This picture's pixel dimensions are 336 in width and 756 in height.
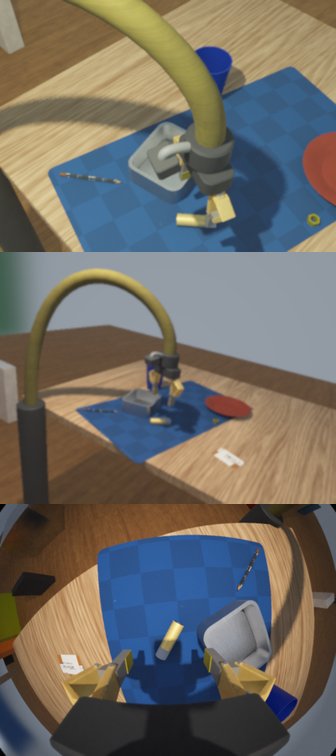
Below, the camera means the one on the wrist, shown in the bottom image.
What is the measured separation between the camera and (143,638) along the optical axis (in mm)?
233

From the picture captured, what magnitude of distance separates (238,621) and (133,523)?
4.113 ft

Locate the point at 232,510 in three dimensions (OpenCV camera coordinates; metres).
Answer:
(0.688, -1.293, 0.811)

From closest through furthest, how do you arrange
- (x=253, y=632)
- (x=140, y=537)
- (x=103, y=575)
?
(x=103, y=575)
(x=253, y=632)
(x=140, y=537)

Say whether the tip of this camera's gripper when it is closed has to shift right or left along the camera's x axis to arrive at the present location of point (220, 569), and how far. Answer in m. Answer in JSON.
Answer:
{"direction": "right", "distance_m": 0.099}

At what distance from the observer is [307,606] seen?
0.22 m

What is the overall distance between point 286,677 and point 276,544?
400 millimetres

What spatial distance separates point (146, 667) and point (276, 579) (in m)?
0.36

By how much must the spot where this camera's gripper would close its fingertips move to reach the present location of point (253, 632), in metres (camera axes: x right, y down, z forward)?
(0.180, -0.024, 0.090)

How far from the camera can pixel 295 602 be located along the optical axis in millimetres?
219

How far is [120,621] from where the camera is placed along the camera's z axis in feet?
0.74

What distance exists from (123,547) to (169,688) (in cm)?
30.4

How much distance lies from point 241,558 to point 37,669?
654mm

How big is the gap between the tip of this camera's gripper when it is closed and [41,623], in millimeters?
357

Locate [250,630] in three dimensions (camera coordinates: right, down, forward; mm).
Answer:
(174, -1, 230)

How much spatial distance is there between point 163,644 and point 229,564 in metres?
0.20

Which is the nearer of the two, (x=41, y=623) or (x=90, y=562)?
(x=41, y=623)

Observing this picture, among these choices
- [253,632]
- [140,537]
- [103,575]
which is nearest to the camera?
[103,575]

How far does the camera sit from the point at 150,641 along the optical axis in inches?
9.25

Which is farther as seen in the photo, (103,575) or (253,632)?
(253,632)

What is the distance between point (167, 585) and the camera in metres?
0.21

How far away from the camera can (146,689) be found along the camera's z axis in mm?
258

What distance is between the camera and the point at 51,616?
0.723 ft

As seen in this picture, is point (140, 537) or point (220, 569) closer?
point (220, 569)

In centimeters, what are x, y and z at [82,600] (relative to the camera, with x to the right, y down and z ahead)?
(-17.5, -6.1, 21.6)

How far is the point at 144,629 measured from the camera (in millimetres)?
230
